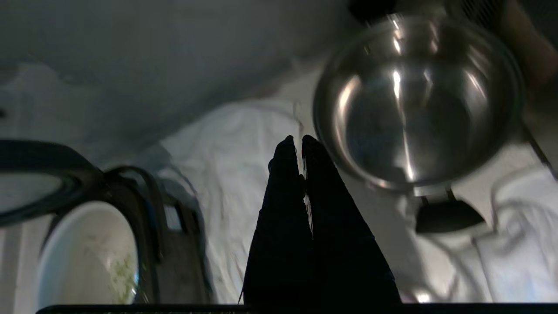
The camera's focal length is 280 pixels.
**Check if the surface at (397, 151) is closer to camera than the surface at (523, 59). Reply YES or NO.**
NO

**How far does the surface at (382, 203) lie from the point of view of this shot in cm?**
roughly 41.7 centimetres

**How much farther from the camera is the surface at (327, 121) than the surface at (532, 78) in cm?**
roughly 10.2 centimetres

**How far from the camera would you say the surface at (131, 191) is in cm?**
roughly 42.2 centimetres

